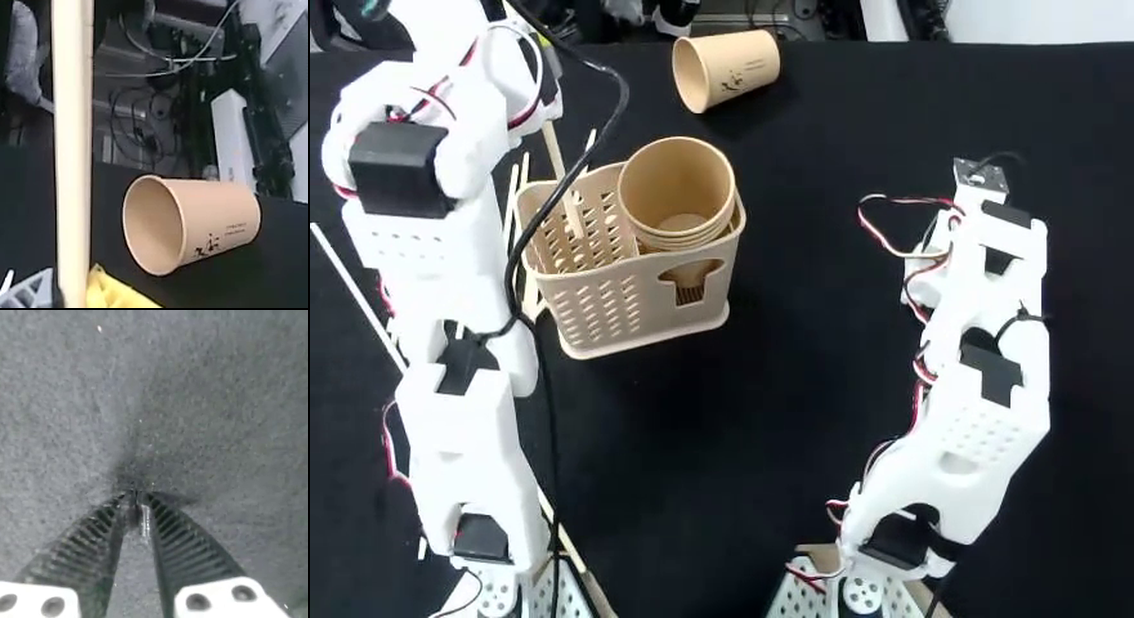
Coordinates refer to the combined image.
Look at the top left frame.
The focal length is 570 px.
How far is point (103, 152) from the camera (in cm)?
143.8
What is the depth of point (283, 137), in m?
1.281
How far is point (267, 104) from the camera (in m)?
1.352
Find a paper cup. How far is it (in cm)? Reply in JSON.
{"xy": [188, 223], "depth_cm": 38.8}
